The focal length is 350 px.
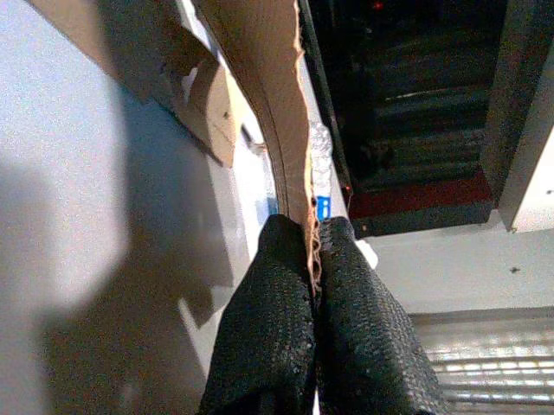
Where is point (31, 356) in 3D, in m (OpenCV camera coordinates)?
(-0.049, 0.030, 0.070)

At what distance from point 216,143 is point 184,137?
0.111 ft

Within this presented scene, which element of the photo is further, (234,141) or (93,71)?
(234,141)

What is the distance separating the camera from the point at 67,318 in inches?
3.09

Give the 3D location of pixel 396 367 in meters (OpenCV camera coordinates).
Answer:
(0.019, 0.025, 0.054)

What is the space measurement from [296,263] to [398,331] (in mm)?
22

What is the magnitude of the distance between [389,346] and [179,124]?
0.427 feet

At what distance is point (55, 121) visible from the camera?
0.09 metres

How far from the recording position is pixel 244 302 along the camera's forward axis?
64 mm

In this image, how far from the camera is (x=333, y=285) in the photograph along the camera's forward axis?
0.07m

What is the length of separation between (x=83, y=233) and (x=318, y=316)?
0.06m

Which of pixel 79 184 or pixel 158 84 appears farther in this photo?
pixel 158 84

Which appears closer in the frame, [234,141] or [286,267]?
[286,267]

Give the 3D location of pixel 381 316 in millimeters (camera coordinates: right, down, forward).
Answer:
(18, 19, 60)

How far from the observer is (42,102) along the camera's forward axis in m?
0.09

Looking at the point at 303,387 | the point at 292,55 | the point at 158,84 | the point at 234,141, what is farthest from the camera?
the point at 234,141

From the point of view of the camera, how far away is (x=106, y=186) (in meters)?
0.10

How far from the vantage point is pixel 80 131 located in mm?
96

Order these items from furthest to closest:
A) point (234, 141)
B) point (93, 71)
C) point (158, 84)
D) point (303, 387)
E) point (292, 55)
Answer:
1. point (234, 141)
2. point (158, 84)
3. point (93, 71)
4. point (292, 55)
5. point (303, 387)

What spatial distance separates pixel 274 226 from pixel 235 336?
30 mm

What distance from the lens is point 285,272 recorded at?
6.7 cm

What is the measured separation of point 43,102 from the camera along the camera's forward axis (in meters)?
0.09

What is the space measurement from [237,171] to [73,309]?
0.14 m
